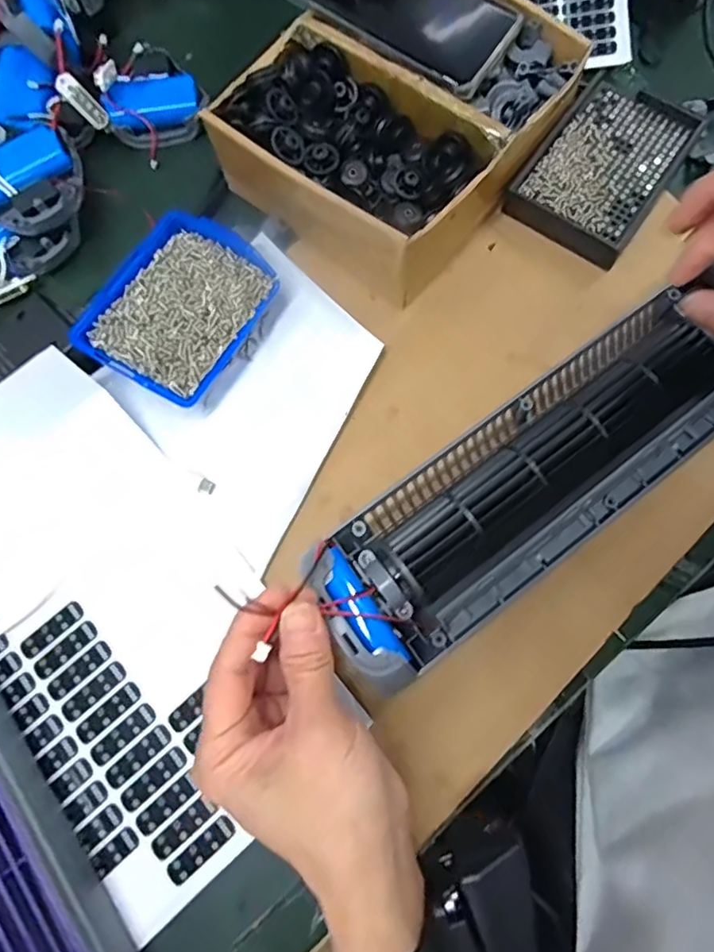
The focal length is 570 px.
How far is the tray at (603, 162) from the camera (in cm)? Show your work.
Opposite edges: (649, 94), (551, 241)
Real size ≈ 12.9 cm
Apparent size = √((649 − 551)² + (241 − 94)²) = 177 px
Distance = focal length × real size / apparent size = 570 × 12.9 / 177 = 41.5 cm
